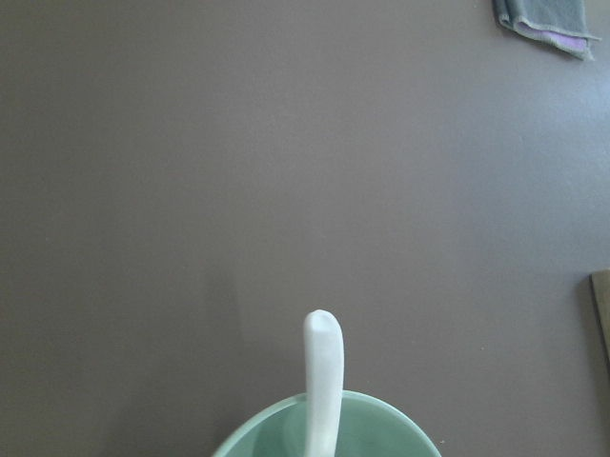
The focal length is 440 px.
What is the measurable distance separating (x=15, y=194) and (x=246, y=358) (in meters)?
0.145

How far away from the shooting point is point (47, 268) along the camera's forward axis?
219 millimetres

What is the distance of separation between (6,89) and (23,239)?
0.084m

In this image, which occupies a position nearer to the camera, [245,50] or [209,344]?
[209,344]

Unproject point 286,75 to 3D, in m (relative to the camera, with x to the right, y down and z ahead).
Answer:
(-0.013, -0.108, 0.307)

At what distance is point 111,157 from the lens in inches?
9.69

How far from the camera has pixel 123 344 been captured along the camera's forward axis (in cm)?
22.2

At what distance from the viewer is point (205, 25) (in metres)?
0.293

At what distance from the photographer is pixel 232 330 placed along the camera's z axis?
24.4 centimetres

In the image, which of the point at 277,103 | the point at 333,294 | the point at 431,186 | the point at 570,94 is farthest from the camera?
the point at 570,94

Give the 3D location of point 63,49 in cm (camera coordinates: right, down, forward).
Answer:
(-13.9, -10.4, 25.3)

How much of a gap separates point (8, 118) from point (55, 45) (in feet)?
0.174

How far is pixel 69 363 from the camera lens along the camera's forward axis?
0.211 metres

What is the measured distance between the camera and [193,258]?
0.812ft

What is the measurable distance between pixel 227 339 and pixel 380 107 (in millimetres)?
202

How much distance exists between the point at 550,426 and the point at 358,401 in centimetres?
19.2

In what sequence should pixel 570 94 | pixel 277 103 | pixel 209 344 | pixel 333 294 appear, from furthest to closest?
1. pixel 570 94
2. pixel 277 103
3. pixel 333 294
4. pixel 209 344

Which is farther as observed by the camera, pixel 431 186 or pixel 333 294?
pixel 431 186

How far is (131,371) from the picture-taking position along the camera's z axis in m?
0.220

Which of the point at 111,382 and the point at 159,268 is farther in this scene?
the point at 159,268

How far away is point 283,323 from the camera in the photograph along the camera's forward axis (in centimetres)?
25.6

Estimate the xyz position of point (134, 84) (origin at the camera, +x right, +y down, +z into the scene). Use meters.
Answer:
(-0.101, -0.087, 0.263)

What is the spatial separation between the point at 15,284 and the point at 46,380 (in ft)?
0.158
